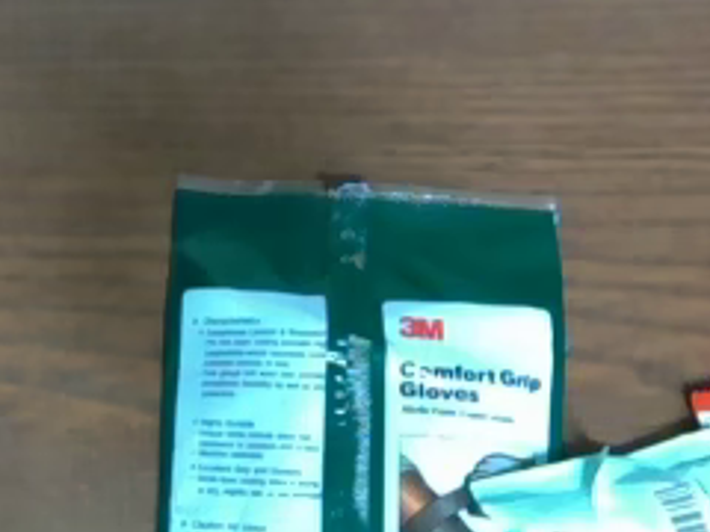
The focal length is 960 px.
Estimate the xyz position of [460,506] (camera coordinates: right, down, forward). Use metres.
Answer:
(0.032, 0.079, 0.323)

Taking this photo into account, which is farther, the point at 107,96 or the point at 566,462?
the point at 107,96

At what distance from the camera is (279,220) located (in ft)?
1.158

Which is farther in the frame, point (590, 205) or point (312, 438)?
point (590, 205)

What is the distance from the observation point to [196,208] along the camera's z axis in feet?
1.154

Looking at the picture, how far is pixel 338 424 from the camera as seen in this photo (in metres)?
0.327

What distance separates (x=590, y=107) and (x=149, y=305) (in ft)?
0.606

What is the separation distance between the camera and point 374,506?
0.320 meters

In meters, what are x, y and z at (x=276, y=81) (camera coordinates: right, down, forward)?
(-0.032, -0.071, 0.374)

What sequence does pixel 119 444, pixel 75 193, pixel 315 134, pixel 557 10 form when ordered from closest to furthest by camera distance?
pixel 119 444, pixel 75 193, pixel 315 134, pixel 557 10

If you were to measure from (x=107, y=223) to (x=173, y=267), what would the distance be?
0.030 m

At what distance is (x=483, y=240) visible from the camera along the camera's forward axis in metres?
0.364

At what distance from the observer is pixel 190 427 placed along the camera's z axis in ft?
1.056

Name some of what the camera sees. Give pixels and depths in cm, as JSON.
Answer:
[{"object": "green glove pack", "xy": [353, 498], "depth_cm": 32.0}]

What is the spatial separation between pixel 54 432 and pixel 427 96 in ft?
0.620

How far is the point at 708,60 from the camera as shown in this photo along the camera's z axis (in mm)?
406

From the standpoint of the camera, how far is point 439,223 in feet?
1.192

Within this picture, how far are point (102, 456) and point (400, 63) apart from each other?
0.617 feet
